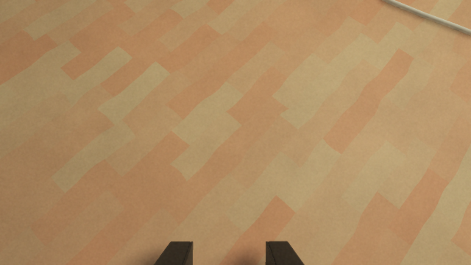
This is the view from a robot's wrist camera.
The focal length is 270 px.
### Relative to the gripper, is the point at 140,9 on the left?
Yes

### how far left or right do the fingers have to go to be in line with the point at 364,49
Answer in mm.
Approximately 93 mm right.

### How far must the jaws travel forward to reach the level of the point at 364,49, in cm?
Around 6.2 cm to go.

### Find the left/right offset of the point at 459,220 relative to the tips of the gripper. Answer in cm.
Best guess: 12.4 cm right.

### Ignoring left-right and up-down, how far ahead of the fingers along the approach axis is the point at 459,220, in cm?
Around 2.1 cm forward.

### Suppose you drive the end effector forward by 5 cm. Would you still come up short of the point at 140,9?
Yes

